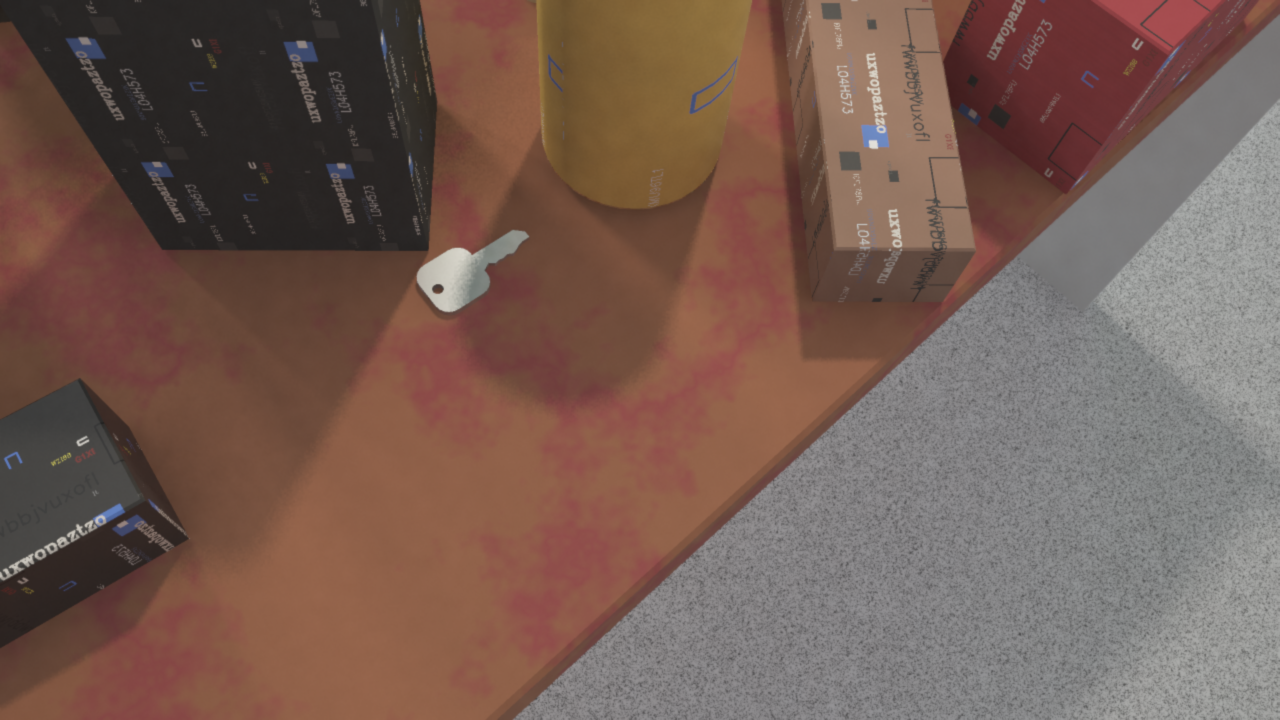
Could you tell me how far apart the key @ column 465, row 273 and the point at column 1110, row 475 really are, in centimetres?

98.7 cm

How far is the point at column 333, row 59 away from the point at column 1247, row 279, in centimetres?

127.3 cm

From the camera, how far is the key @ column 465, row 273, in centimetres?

37.7 cm

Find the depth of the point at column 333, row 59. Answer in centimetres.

29.1 cm

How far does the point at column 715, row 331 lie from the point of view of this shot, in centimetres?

37.6 cm

